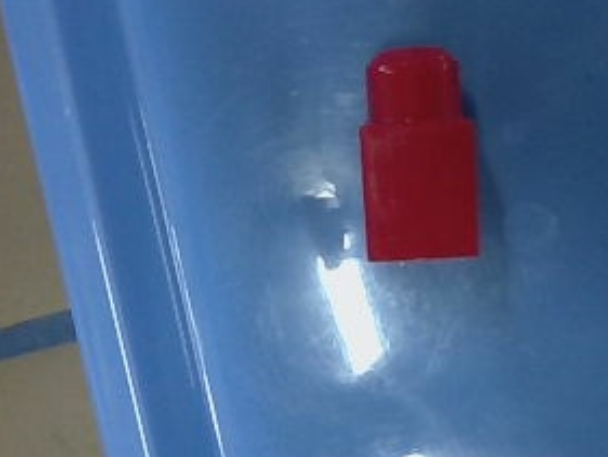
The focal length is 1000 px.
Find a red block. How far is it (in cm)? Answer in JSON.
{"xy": [418, 135], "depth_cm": 26.9}
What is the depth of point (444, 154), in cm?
26.9
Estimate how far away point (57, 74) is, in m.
0.268
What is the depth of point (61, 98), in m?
0.269
